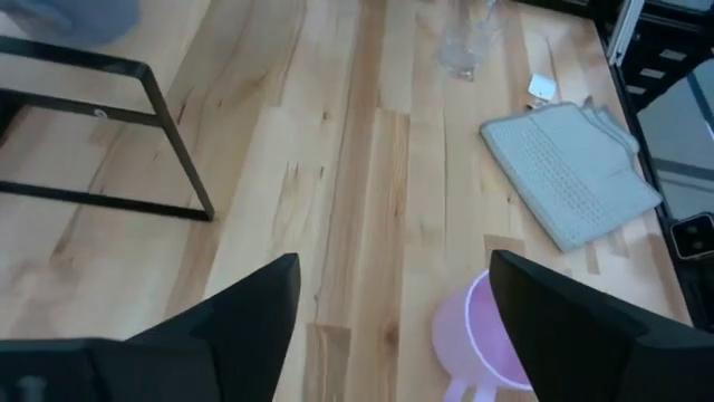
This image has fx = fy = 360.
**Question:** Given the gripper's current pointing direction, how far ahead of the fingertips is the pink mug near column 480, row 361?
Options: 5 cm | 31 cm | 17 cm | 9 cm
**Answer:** 9 cm

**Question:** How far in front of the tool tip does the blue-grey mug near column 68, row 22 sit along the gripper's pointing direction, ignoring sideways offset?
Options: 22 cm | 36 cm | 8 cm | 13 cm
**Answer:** 13 cm

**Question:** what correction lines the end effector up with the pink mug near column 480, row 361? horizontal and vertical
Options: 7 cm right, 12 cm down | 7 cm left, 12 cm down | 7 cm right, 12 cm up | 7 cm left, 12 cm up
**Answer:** 7 cm right, 12 cm down

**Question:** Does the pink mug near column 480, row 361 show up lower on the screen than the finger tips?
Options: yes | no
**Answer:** yes

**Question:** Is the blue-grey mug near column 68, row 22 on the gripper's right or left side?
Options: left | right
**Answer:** left

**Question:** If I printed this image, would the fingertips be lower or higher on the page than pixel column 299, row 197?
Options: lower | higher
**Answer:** lower

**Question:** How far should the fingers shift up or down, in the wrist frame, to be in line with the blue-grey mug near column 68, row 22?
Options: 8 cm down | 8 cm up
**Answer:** 8 cm up

